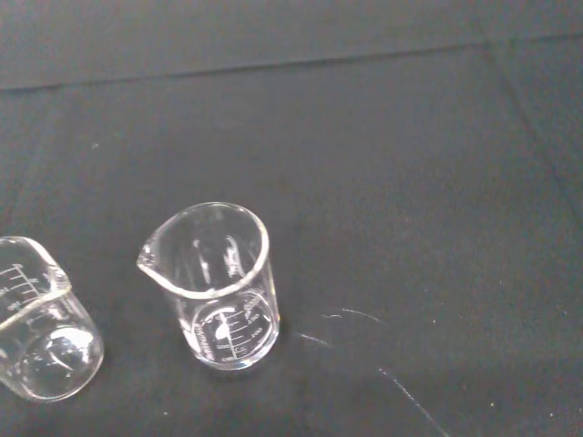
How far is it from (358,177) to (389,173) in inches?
1.05

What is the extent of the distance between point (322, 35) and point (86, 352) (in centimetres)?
40.7

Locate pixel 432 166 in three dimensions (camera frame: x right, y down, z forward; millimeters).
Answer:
(117, -46, 472)

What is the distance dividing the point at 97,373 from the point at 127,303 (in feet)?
0.179

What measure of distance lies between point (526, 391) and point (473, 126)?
0.246m

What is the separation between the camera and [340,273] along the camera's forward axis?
1.350ft

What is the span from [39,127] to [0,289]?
0.781ft

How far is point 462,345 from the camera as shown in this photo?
36.8cm

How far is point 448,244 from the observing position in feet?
1.379

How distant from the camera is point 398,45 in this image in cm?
58.6

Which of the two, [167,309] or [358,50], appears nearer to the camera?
[167,309]

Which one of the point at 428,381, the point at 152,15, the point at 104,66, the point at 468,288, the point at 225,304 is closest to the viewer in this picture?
the point at 225,304

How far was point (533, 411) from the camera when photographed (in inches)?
13.33

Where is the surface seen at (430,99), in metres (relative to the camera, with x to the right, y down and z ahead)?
(0.129, -0.114, 0.527)

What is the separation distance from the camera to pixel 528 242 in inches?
16.40

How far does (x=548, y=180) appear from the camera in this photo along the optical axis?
45.3cm

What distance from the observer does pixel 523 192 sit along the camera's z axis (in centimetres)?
44.8

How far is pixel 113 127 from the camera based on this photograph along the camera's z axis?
1.758 ft

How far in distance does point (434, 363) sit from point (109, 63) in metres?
0.458

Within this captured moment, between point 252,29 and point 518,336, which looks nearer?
point 518,336

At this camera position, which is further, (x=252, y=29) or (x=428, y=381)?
(x=252, y=29)

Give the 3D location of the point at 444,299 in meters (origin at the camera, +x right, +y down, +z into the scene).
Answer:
(0.106, 0.056, 0.391)

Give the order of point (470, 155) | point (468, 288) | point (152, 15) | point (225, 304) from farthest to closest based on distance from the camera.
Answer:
point (152, 15)
point (470, 155)
point (468, 288)
point (225, 304)
